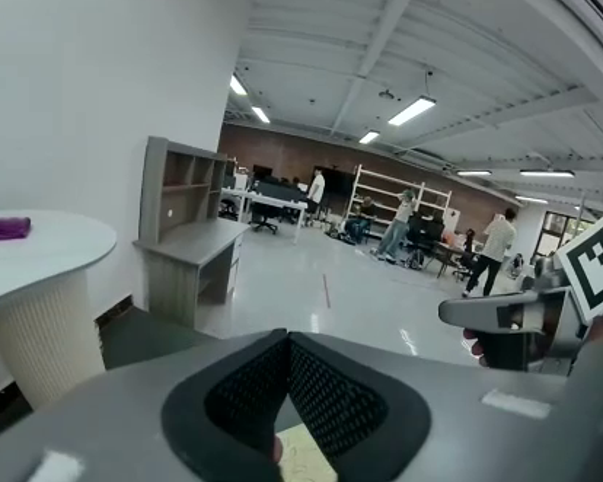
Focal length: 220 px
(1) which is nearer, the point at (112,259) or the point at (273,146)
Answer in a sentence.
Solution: Comparing the point at (112,259) and the point at (273,146), the smaller distance from the camera belongs to the point at (112,259).
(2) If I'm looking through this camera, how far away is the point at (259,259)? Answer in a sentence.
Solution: Looking through the camera, the point at (259,259) is about 10.1 ft away.
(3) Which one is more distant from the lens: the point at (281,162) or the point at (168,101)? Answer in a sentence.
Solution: When the point at (281,162) and the point at (168,101) are compared by camera distance, the farther is the point at (281,162).
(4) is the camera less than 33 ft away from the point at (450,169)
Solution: yes
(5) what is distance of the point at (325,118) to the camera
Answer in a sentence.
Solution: The point at (325,118) has a depth from the camera of 14.6 ft.
